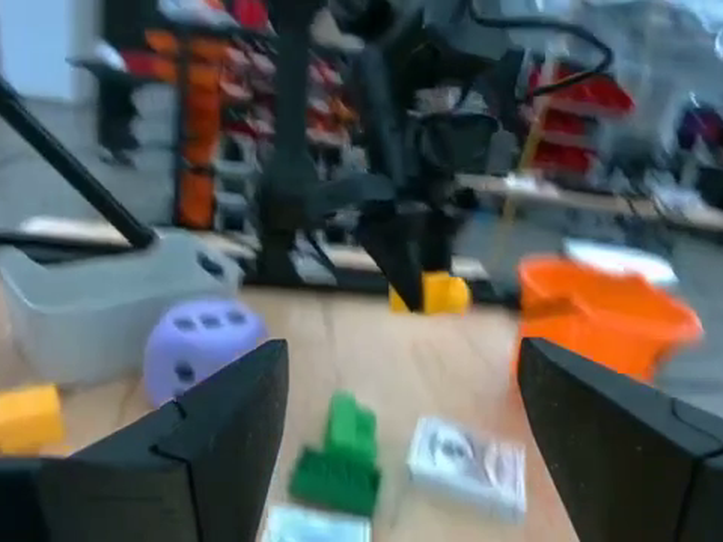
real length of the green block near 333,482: 6.2 centimeters
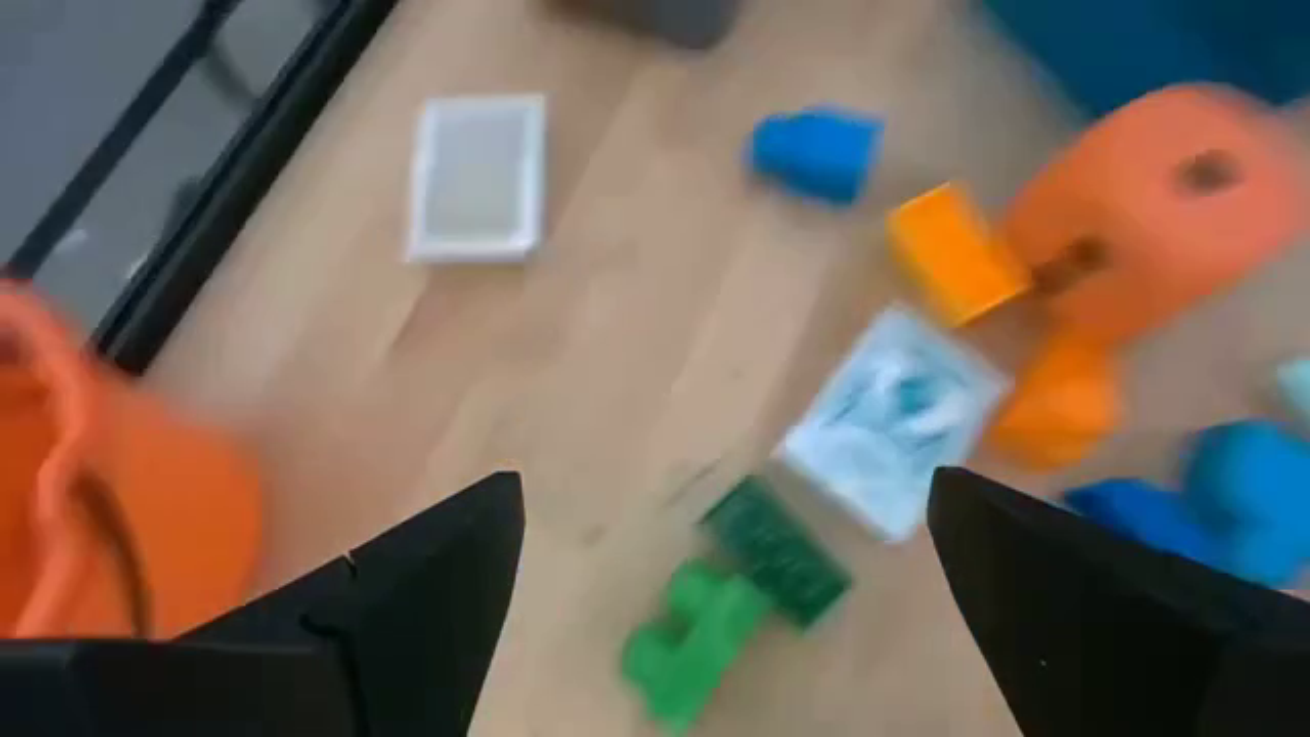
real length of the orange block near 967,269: 6.4 centimeters
